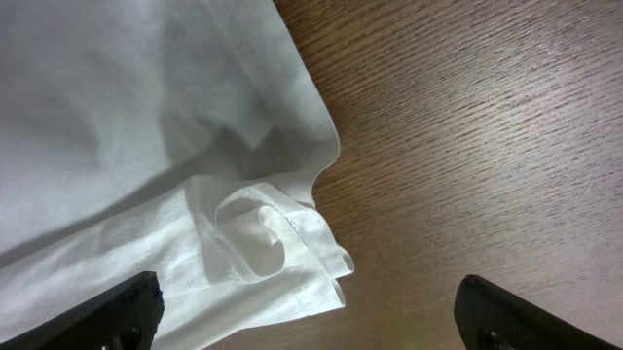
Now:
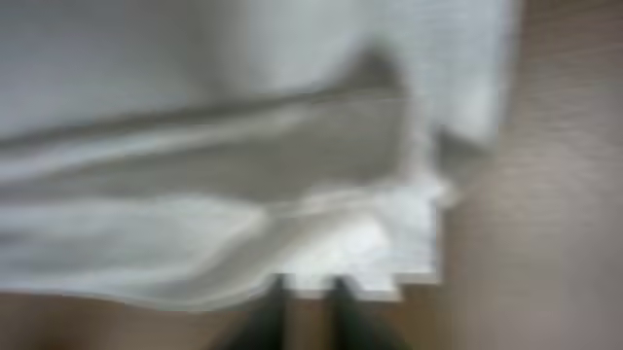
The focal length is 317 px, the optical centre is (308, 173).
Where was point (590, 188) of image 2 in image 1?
[424, 166]
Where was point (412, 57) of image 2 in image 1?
[210, 105]
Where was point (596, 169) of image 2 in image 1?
[419, 149]
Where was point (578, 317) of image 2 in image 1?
[486, 276]
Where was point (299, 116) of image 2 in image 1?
[146, 180]
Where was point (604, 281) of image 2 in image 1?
[487, 239]
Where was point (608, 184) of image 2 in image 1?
[437, 158]
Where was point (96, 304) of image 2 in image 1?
out of view
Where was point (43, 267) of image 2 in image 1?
out of view
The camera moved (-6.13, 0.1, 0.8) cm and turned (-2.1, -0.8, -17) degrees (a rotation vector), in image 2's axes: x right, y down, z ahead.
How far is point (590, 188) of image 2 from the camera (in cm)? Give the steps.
Same point in image 1: (424, 166)
Lens distortion: small
With the camera's turn undone = (424, 166) rotated by (2.1, 0.8, 17) degrees = (428, 190)
Disparity in x = 428 - 590 = -162 px
Pixels from centre = 428 - 308 = 120 px
Depth = (focal length × move right - pixels from centre × move ahead) / disparity = (317 × (-6.13) - 120 × 0.8) / (-162) = (-1943.21 - 96) / (-162) = -2039.21 / (-162) = 12.6 cm
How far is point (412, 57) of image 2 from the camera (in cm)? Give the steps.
Same point in image 1: (210, 105)
Lens distortion: small
With the camera's turn undone = (210, 105) rotated by (2.1, 0.8, 17) degrees = (240, 68)
Disparity in x = 240 - 412 = -172 px
Pixels from centre = 240 - 308 = -68 px
Depth = (focal length × move right - pixels from centre × move ahead) / disparity = (317 × (-6.13) - (-68) × 0.8) / (-172) = (-1943.21 - (-54.4)) / (-172) = -1888.81 / (-172) = 11.0 cm
